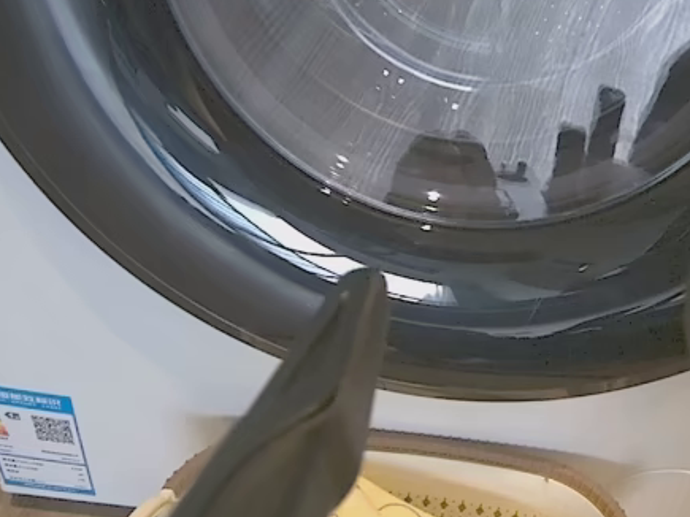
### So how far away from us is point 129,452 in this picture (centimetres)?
60.0

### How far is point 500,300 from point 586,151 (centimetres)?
9.1

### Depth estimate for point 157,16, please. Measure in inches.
14.9

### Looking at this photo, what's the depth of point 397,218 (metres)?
0.417

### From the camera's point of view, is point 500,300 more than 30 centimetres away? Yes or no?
yes

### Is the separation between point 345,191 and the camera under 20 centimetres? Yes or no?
no

